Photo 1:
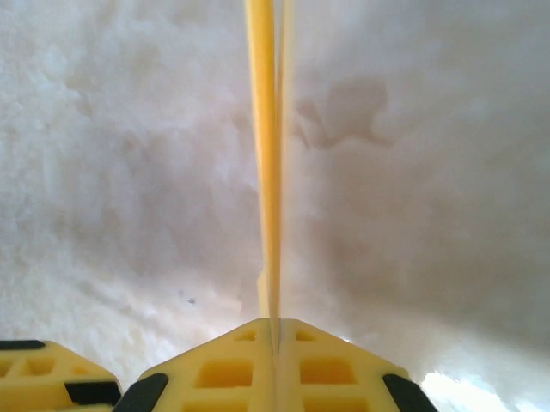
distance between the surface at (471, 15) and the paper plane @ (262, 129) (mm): 91
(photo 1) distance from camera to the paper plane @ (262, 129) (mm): 162
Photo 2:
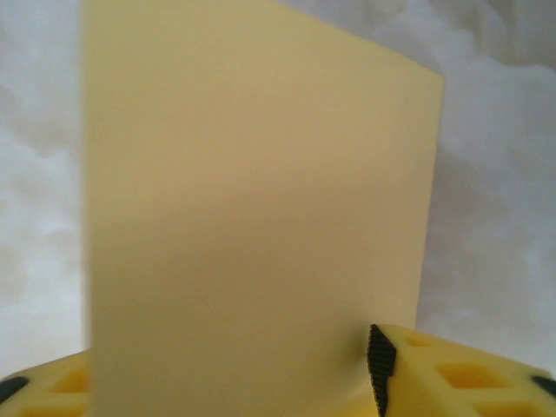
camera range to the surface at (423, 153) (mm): 103
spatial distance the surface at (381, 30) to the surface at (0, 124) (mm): 129
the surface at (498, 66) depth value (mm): 101
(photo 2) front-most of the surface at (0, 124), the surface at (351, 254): surface at (351, 254)
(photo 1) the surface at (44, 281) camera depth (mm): 303
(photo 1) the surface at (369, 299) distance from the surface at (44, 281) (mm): 300
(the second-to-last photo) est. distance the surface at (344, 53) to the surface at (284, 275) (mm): 99
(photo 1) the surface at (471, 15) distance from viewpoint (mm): 111
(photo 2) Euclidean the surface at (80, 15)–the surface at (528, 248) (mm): 162
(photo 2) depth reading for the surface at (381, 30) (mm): 102
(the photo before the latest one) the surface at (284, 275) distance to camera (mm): 157
